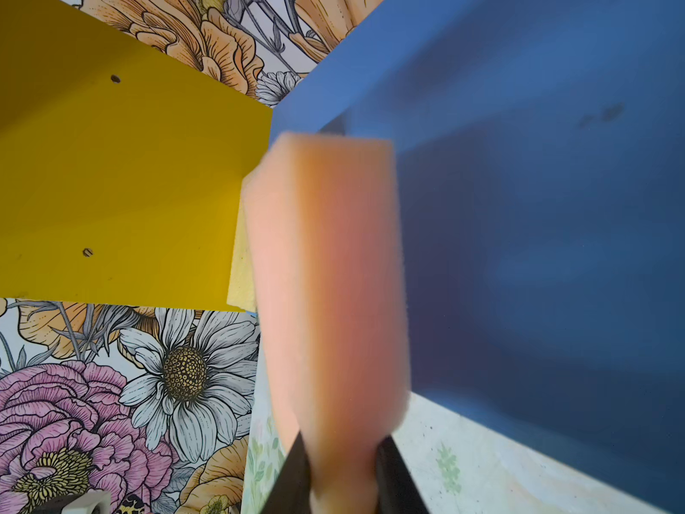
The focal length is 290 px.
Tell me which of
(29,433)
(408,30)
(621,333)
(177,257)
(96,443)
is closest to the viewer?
(621,333)

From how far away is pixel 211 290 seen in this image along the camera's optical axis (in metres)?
0.271

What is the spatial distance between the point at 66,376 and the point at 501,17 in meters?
0.676

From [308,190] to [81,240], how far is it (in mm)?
241

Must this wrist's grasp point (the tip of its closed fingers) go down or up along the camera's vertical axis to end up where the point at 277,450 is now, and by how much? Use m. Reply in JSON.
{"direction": "down", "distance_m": 0.257}

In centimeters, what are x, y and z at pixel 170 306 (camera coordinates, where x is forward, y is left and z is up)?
(25.1, 15.2, -4.1)

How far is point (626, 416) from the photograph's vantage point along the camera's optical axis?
70mm

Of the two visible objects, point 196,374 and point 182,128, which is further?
point 196,374

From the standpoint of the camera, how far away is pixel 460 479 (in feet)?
0.766

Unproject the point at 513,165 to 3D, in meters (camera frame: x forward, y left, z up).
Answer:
(0.102, -0.060, 0.029)

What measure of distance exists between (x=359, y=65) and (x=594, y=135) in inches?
5.74

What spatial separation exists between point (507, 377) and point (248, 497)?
0.645m

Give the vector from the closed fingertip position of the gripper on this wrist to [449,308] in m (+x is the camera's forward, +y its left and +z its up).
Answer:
(0.021, -0.043, 0.036)

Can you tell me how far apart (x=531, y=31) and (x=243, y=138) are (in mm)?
250

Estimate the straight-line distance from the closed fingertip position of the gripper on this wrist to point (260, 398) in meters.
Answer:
0.542

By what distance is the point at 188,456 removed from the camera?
0.560 m

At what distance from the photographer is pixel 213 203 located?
0.897 ft

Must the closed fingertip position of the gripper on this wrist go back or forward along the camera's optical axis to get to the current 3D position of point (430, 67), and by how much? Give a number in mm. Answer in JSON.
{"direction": "forward", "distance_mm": 49}

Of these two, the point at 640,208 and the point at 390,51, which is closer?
the point at 640,208

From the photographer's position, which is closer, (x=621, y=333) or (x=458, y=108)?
(x=621, y=333)

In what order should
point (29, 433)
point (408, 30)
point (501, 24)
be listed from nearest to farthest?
1. point (501, 24)
2. point (408, 30)
3. point (29, 433)

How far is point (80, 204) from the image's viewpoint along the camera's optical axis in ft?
0.715

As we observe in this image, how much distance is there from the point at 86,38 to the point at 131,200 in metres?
0.112

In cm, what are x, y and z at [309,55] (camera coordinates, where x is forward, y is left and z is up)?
(40.6, 4.5, 25.5)

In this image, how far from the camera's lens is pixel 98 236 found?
0.224m

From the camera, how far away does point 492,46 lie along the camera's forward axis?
0.380 feet

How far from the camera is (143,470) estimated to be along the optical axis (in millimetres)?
514
